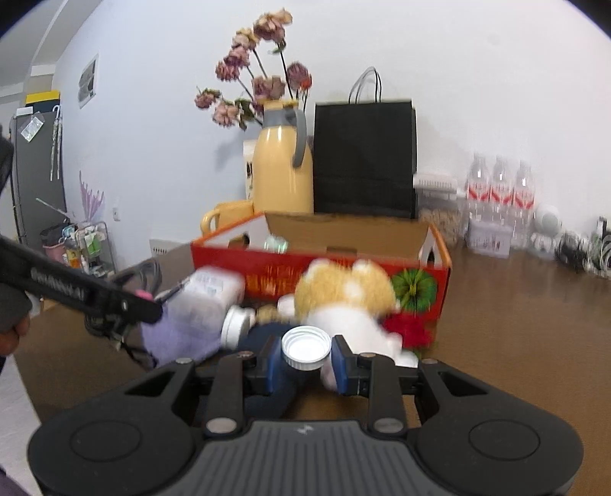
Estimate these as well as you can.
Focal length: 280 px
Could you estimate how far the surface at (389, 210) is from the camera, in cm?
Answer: Maybe 63.1 cm.
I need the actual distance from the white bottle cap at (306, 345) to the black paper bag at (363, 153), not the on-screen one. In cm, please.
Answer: It comes to 59.0 cm.
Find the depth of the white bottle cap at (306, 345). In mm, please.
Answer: The depth is 143 mm.
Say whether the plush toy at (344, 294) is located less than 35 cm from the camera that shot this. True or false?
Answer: true
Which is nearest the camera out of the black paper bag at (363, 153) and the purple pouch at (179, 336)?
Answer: The purple pouch is closest.
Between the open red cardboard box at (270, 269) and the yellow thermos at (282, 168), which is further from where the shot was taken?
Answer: The yellow thermos is the farther one.
